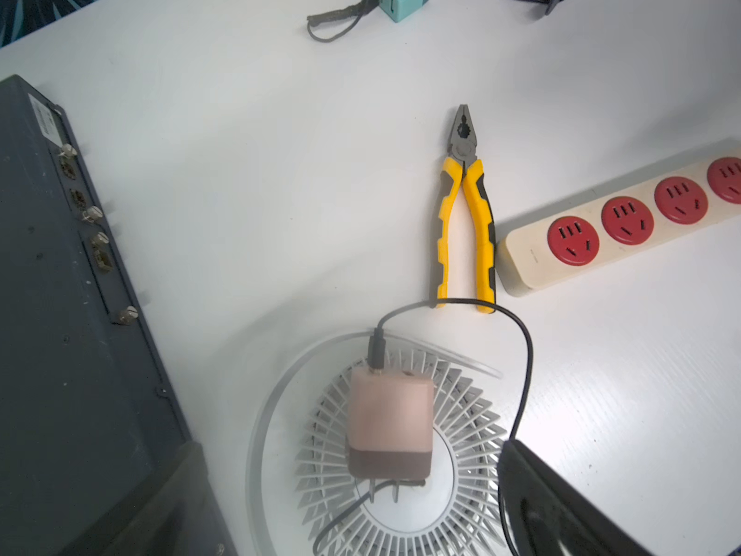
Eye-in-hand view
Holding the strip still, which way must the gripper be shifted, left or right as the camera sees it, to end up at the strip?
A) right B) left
A
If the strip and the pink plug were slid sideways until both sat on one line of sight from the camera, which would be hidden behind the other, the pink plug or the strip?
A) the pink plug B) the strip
B
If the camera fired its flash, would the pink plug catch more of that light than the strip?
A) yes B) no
A
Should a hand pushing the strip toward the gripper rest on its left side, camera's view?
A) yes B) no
B
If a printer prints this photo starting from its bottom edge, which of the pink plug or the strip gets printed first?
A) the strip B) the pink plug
B
